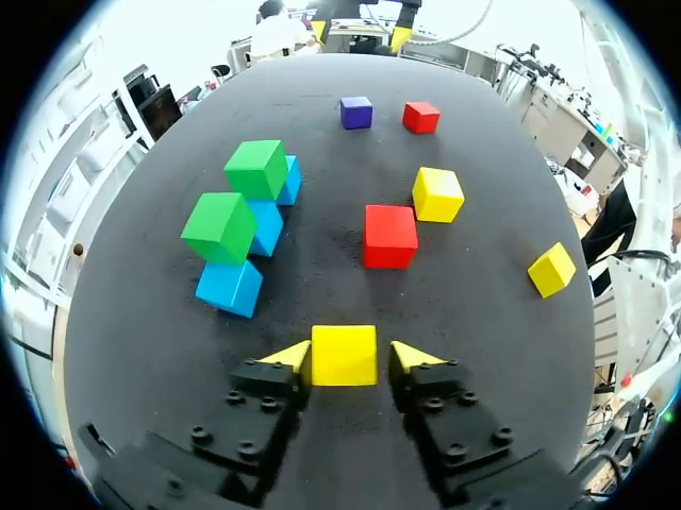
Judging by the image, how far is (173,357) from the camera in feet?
0.40

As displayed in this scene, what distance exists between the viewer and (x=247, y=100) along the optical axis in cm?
28.8

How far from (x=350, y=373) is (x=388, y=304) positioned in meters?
0.06

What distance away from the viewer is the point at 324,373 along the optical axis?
0.10 m

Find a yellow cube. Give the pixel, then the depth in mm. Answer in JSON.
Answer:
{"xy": [343, 349], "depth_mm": 104}

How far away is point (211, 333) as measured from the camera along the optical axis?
0.13 metres

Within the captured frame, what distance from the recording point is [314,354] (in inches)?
4.09

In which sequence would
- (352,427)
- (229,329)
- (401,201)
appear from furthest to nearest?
(401,201), (229,329), (352,427)

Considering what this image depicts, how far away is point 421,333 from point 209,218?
0.472 ft

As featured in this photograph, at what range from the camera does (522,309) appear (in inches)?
5.47

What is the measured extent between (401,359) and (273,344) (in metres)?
0.08

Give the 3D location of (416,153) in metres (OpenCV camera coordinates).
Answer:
(0.070, -0.113, 0.211)

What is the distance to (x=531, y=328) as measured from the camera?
0.13 meters

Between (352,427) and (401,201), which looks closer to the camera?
(352,427)

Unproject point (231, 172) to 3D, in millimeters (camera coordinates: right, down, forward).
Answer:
(-74, -55, 118)

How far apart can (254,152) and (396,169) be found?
131mm

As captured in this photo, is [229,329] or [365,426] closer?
[365,426]

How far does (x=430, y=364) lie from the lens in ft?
0.27
